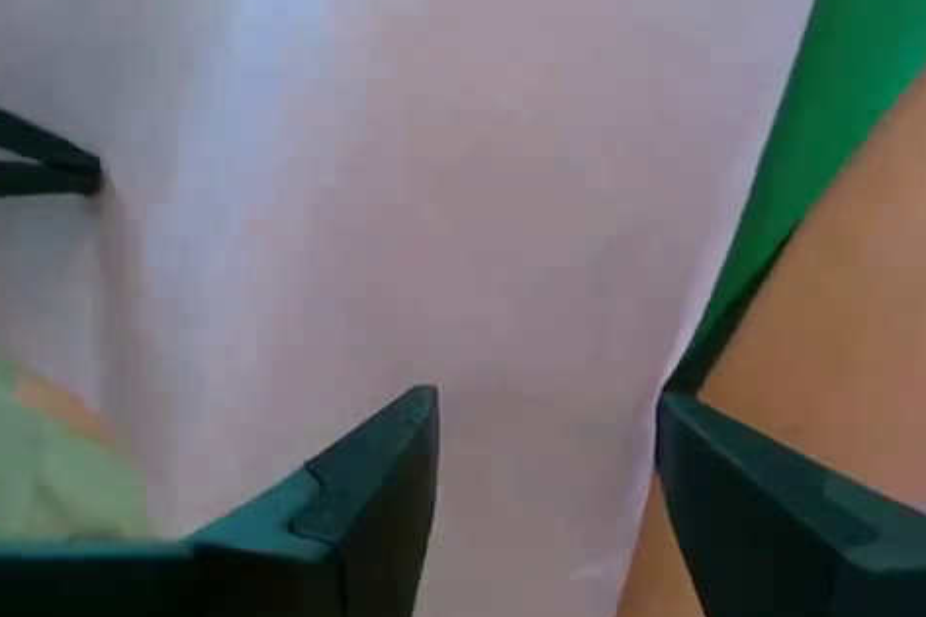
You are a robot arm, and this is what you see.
[request] How far should the hand move laterally to line up with the green sheet located at x=883, y=51? Reply in plain English.
[reply] Relative to the jaws, the side-to-side position of the green sheet located at x=883, y=51 is 0.049 m to the right.
[request] How far do I need to slide sideways to line up with the pink sheet located at x=455, y=210? Reply in plain English.
[reply] The arm's lateral step to align the jaws with the pink sheet located at x=455, y=210 is 0.018 m to the left.
[request] The pink sheet located at x=455, y=210 — depth? Reply in plain English.
[reply] The pink sheet located at x=455, y=210 is at a depth of 0.130 m.
[request] Give the along-axis distance from the fingertip plane to the green sheet located at x=883, y=51. Reply in plain English.
[reply] The fingertips would draw level with the green sheet located at x=883, y=51 after a forward move of 0.008 m.
